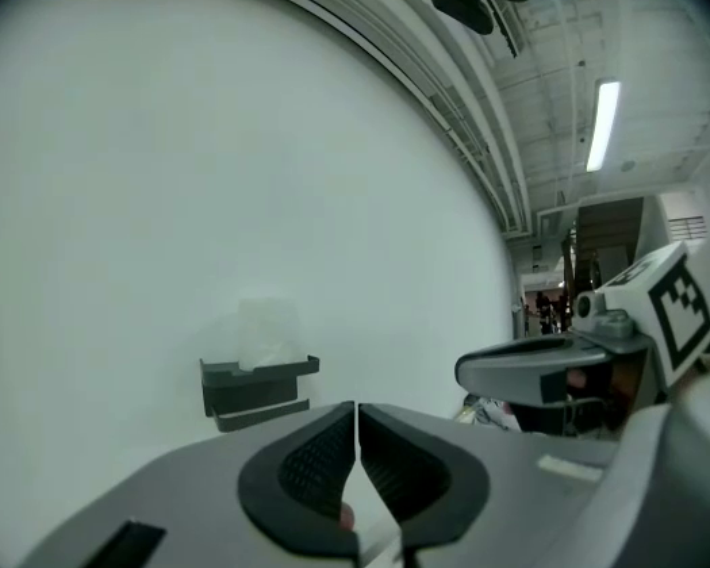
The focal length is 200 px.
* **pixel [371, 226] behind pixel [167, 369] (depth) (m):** 0.38
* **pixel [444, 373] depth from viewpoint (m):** 0.83
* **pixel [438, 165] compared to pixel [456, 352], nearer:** pixel [456, 352]
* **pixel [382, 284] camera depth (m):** 0.59
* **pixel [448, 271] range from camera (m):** 0.99
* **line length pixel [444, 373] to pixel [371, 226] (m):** 0.71
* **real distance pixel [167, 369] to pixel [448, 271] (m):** 1.10
